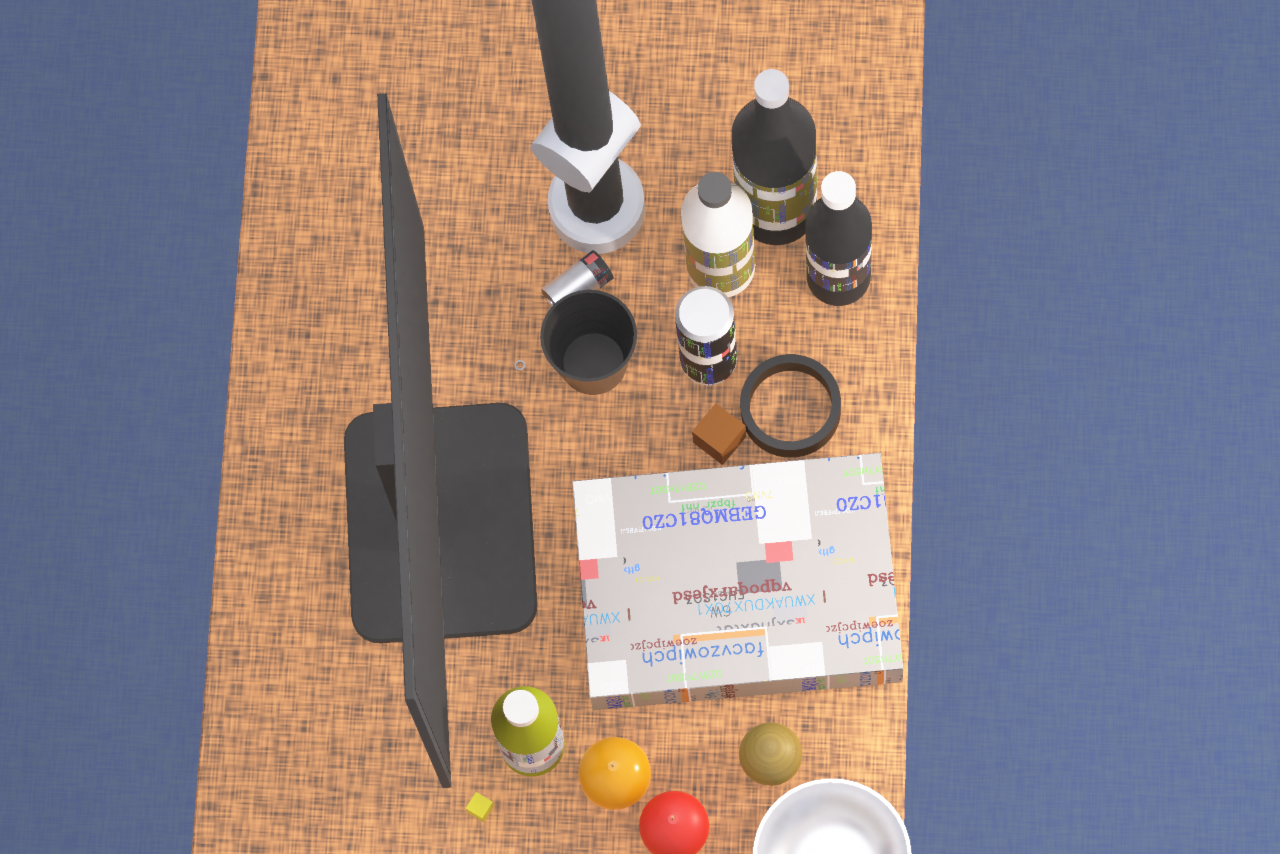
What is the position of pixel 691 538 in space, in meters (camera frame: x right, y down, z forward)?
(0.047, 0.101, 3.681)

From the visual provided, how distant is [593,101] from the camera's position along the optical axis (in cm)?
351.8

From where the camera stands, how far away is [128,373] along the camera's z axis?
4.545 metres

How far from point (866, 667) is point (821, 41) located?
24.73 inches

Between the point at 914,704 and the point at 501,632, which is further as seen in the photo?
the point at 914,704

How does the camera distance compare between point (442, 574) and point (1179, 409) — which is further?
point (1179, 409)

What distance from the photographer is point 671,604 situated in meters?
3.663

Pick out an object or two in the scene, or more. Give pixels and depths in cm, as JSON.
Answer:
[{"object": "box", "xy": [737, 581], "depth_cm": 366.7}]

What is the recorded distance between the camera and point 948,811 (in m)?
4.352

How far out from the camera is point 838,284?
373.6 centimetres

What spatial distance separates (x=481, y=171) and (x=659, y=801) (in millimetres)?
644

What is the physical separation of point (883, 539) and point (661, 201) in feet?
1.328

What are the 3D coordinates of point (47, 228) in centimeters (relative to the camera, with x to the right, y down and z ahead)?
(-66.9, -22.4, 460.2)

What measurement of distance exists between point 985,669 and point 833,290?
776 mm

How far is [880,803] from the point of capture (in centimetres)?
362.1

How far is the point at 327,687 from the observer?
12.158 ft

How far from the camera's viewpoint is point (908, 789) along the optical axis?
4.361m

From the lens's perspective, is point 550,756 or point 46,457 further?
point 46,457
